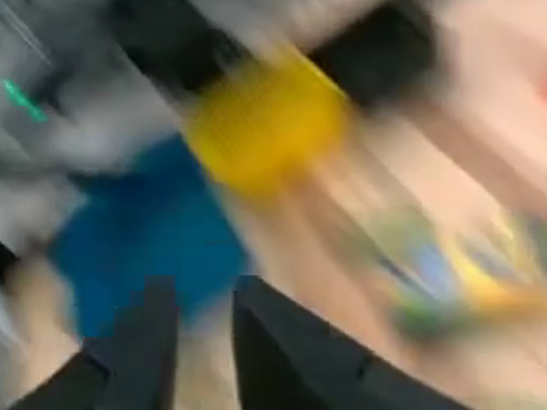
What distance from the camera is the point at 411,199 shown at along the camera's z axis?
0.561m

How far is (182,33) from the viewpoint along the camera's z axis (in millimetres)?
683

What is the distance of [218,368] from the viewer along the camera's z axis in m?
0.533

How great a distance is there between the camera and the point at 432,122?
61.2 centimetres

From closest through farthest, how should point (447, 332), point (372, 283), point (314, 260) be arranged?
point (447, 332) → point (372, 283) → point (314, 260)

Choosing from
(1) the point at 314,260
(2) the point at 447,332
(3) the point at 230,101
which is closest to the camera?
(2) the point at 447,332

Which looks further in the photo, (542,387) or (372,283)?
(372,283)

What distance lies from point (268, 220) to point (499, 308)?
0.237 meters

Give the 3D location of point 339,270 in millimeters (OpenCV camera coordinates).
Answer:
(52, 54, 544)

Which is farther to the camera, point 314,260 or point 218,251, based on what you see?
point 218,251

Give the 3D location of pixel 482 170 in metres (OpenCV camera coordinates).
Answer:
(0.163, -0.028, 0.546)

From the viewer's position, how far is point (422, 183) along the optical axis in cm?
56.7

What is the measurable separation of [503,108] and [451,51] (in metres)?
0.112

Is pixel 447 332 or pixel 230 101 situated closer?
pixel 447 332

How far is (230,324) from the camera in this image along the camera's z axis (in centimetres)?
56.0

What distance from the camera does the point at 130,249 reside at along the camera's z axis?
0.707 metres

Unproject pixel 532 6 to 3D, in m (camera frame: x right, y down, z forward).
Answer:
(0.242, -0.191, 0.655)

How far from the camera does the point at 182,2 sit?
685 mm

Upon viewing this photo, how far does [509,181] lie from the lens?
1.728 ft

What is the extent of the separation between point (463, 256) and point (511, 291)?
4.6cm

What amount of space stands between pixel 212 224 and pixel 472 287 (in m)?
0.277

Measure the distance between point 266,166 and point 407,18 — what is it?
239 mm

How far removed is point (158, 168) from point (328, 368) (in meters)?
0.710
